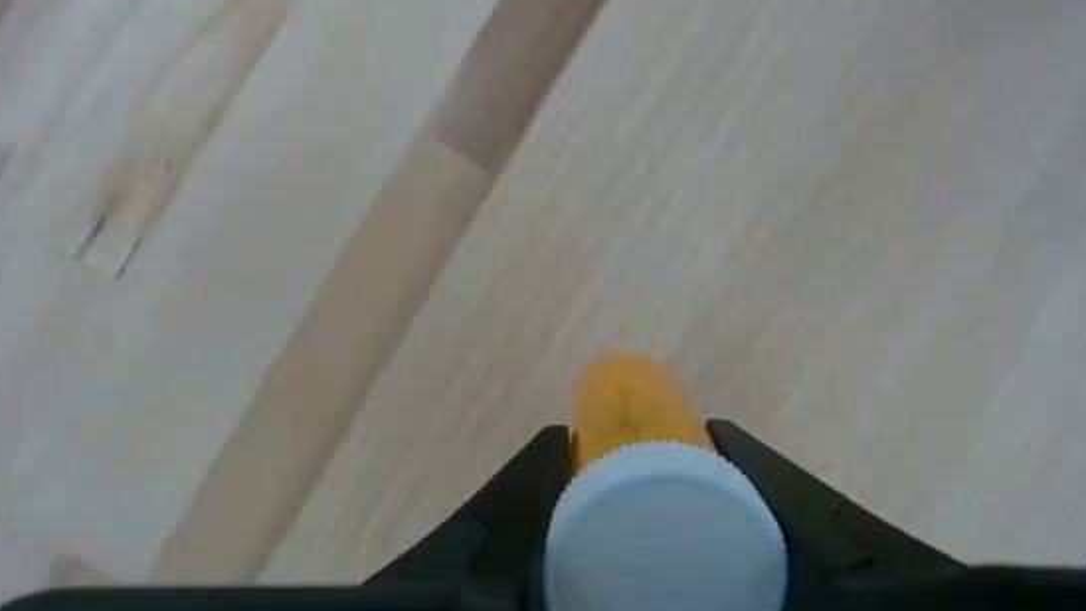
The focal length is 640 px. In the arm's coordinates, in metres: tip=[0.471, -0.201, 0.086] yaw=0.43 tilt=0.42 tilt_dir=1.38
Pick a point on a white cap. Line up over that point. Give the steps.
White cap: at (665, 558)
Where the gripper would land: (569, 421)
Error right in the picture: about -0.011 m, ignoring height (the point only appears right of the landing spot because of the viewpoint)
Error up in the picture: about -0.003 m
Picture right, in the arm's axes = (cos(yaw), sin(yaw)) = (cos(0.43), sin(0.43)) = (0.909, 0.417)
Picture up, in the arm's axes = (-sin(yaw), cos(yaw)) = (-0.417, 0.909)
Move = error right * picture right + error up * picture up = -0.011 * (0.909, 0.417) + (-0.003) * (-0.417, 0.909) = (-0.009, -0.007) m
Target = tip + move = (0.471, -0.201) + (-0.009, -0.007) = (0.462, -0.208) m
Length of the move = sqrt((-0.009)^2 + (-0.007)^2) = 0.011 m
Lined up already (within 0.02 m)? 0.011 < 0.02, so yes
